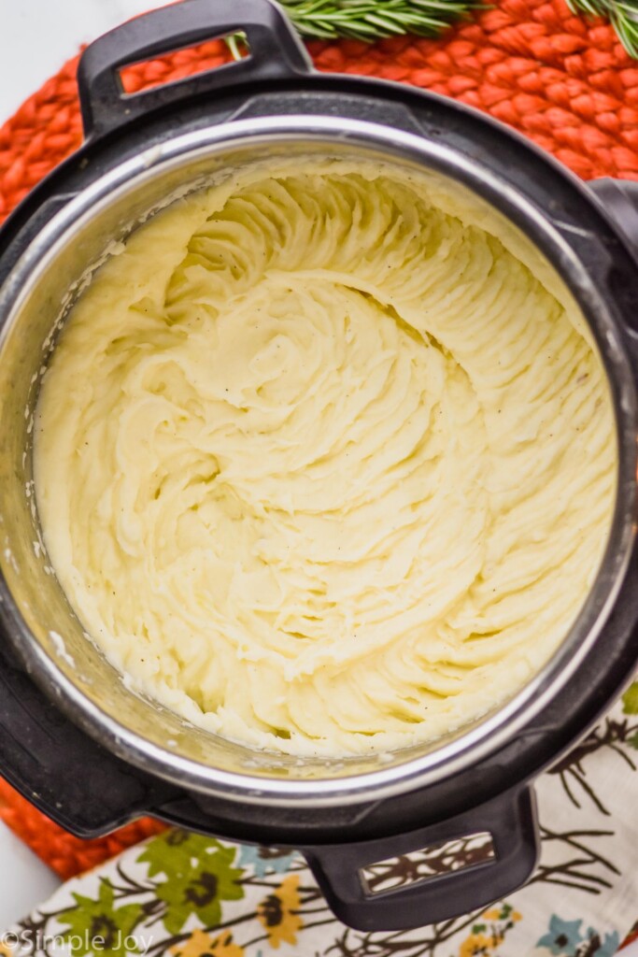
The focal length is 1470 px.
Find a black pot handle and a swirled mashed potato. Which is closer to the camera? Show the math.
Black pot handle: pixel (437, 886), depth ≈ 50.7 cm
Swirled mashed potato: pixel (326, 461), depth ≈ 57.9 cm
Comparison: 50.7 < 57.9
Closer to the camera: black pot handle
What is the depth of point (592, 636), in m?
0.487
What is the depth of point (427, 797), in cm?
51.1
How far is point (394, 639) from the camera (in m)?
0.563
